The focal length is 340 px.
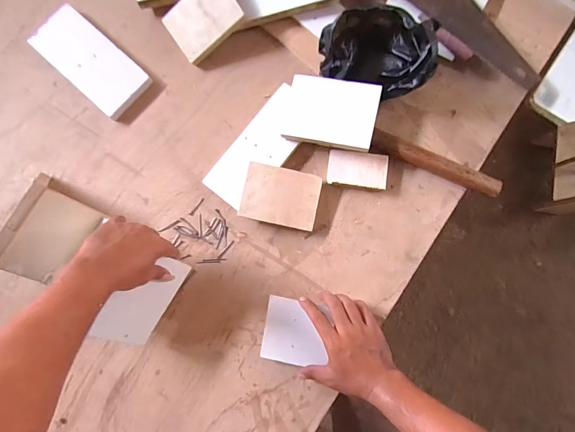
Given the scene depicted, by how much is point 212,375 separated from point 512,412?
46.04 inches

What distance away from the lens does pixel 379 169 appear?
0.57m

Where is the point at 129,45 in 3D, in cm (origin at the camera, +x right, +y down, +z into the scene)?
(-28.8, -30.9, 61.6)

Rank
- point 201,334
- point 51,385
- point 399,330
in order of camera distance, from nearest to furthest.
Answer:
point 51,385 → point 201,334 → point 399,330

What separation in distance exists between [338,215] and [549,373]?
3.802ft

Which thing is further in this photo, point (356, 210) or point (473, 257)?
point (473, 257)

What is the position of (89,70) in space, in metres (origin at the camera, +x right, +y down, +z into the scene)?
(-0.350, -0.255, 0.596)

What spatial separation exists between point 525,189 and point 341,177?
1.06m

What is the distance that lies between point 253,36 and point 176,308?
0.49 meters

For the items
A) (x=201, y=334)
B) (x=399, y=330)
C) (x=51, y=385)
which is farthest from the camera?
(x=399, y=330)

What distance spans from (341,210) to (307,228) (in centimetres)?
7.1

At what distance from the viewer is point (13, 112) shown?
0.60m

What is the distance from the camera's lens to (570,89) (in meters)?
0.60

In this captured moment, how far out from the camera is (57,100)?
60.6 cm

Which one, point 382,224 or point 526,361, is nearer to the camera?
point 382,224

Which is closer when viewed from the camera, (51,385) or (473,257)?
(51,385)

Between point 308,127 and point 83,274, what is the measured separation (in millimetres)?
392

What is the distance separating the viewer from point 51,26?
597 millimetres

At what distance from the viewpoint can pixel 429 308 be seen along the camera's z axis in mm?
1231

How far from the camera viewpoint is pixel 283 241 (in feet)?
1.90

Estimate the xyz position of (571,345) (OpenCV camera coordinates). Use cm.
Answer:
(97.6, 44.5, 120.3)

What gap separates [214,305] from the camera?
0.57 m

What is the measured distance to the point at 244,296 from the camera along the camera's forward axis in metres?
0.57
